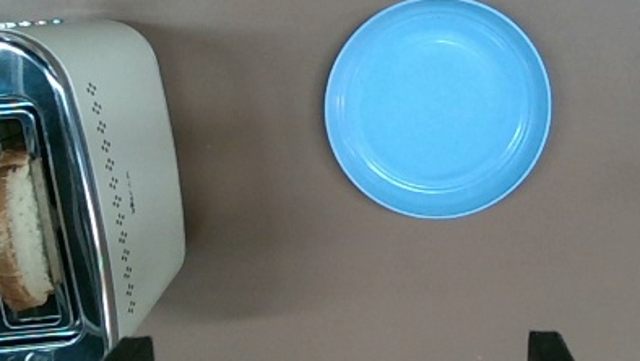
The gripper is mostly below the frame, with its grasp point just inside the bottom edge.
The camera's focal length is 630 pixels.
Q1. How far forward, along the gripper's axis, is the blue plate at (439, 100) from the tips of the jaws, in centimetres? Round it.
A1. 41 centimetres.

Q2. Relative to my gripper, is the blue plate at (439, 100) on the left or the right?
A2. Right.

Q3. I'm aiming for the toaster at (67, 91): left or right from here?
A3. Left.

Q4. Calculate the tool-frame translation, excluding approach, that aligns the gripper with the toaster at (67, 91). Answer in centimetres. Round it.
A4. 19 centimetres left, 5 centimetres up.

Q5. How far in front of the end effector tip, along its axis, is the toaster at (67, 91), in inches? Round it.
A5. 9 inches.

